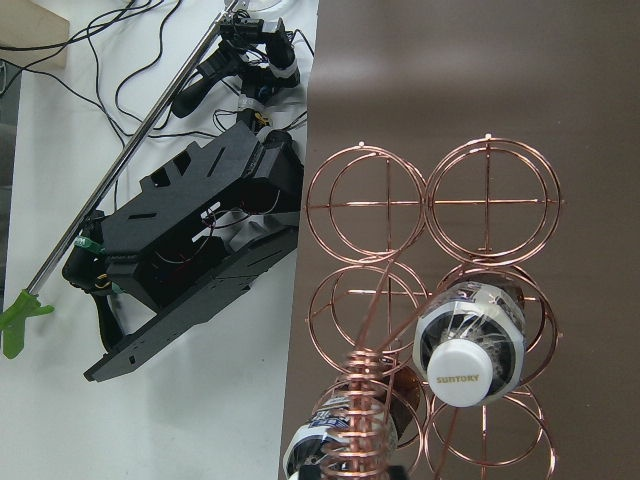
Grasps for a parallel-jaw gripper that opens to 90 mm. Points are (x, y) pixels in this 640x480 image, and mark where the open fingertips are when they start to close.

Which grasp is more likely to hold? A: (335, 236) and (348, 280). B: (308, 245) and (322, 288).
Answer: A

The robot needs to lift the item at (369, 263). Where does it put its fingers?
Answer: [[343, 287], [352, 248]]

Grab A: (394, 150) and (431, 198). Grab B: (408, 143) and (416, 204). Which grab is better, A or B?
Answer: B

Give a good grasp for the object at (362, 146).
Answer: [[372, 171], [389, 138]]

